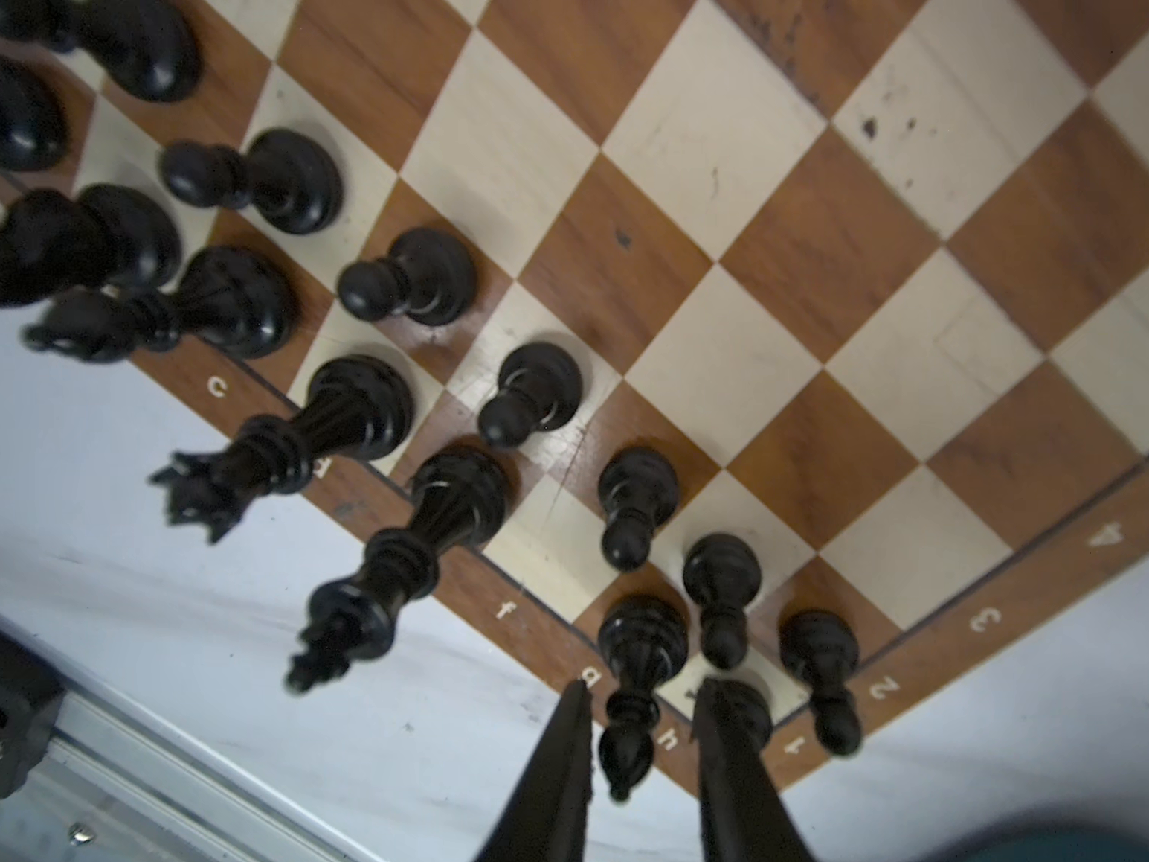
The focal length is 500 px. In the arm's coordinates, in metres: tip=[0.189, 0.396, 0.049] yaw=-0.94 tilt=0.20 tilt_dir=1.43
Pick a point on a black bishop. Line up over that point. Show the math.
Black bishop: at (643, 633)
Where the gripper would land: (633, 706)
Offset right in the image ≈ 0.001 m
Offset up in the image ≈ 0.007 m
Image right, in the arm's axes = (cos(yaw), sin(yaw)) = (cos(-0.94), sin(-0.94)) = (0.590, -0.808)
Image up, in the arm's axes = (-sin(yaw), cos(yaw)) = (0.808, 0.590)
Move = offset right · image right + offset up · image up = 0.001 · (0.590, -0.808) + 0.007 · (0.808, 0.590) = (0.006, 0.003) m
New position = tip + move = (0.189, 0.396) + (0.006, 0.003) = (0.195, 0.399) m
Distance to move = √(0.006² + 0.003²) = 0.007 m
Lined up before the move (within 0.02 m)? 0.007 < 0.02, so yes
